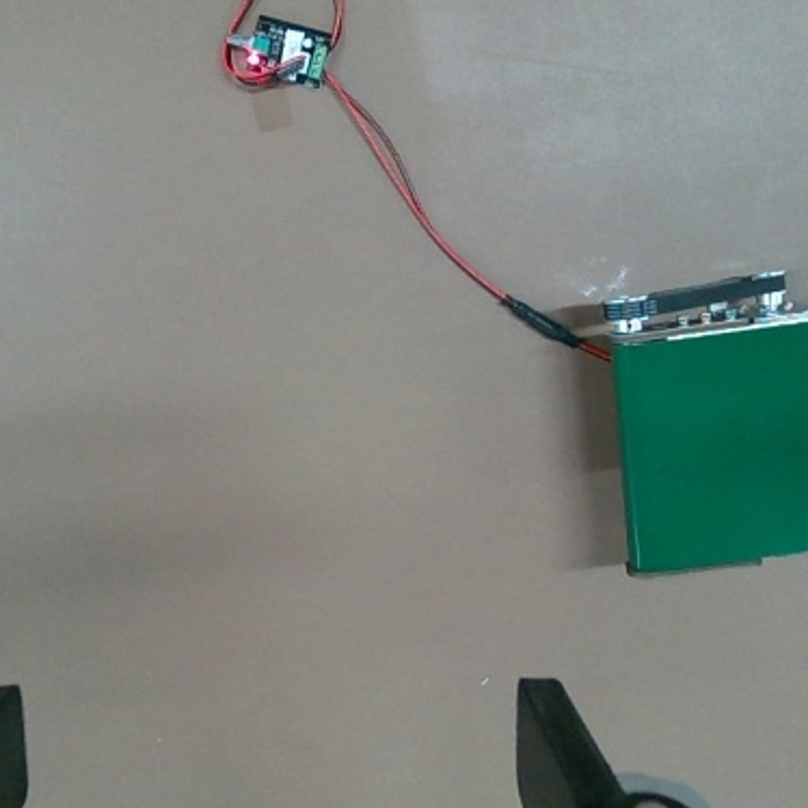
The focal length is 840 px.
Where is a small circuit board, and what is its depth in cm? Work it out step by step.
Position in the image: (275, 42)
Endpoints: (252, 43), (325, 62)
Apparent size = √((325 - 252)² + (62 - 43)²) = 75 px
Actual size ≈ 4.8 cm
Depth = focal length · actual size / apparent size = 840 · 4.8 / 75 = 53.8 cm
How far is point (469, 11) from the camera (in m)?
0.54
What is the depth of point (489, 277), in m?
0.57
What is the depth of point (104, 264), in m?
0.57
